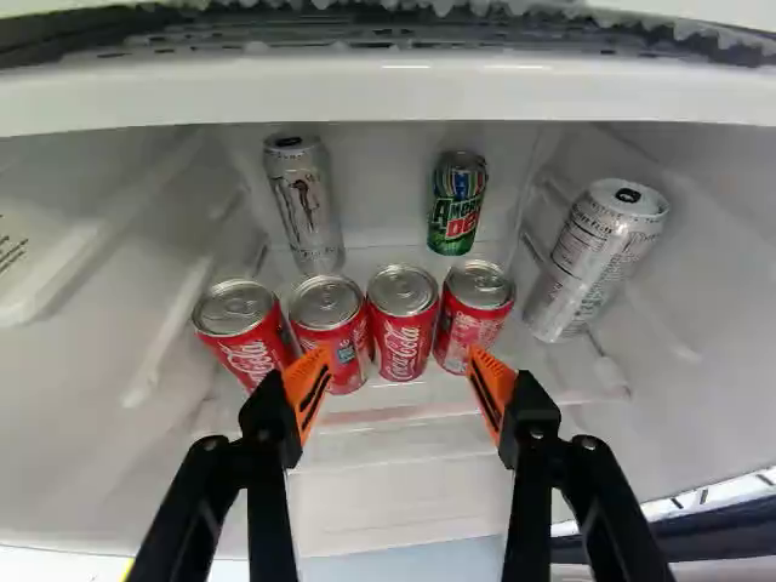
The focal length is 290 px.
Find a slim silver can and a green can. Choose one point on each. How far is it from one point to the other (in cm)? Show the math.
Slim silver can: pixel (306, 206), depth ≈ 29.9 cm
Green can: pixel (458, 204), depth ≈ 34.3 cm
Difference in the image plane ≈ 16.8 cm
Depth difference = 34.3 - 29.9 = 4.4 cm
Total distance = √(difference in the image plane² + depth difference²) = √(16.8² + 4.4²) = 17.4 cm
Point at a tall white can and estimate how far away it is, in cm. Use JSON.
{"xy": [597, 261], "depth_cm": 22.8}
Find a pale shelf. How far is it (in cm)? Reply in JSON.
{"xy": [441, 409], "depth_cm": 26.6}
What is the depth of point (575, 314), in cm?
27.0
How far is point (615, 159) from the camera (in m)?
0.265
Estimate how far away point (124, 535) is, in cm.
17.4
